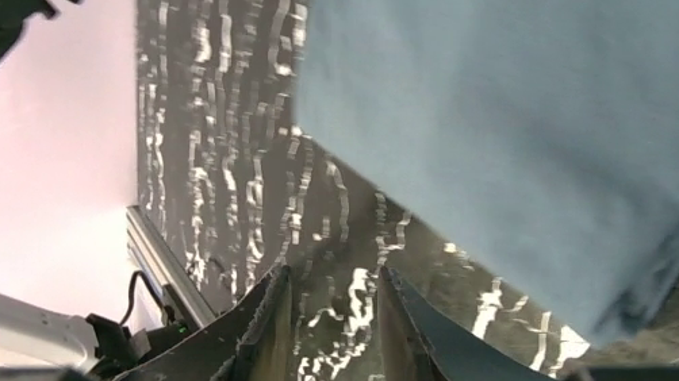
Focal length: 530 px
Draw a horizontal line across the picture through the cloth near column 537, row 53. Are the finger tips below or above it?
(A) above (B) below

(B) below

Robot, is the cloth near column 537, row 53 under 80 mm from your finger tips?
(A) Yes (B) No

(B) No

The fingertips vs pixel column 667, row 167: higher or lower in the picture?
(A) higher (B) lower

(B) lower

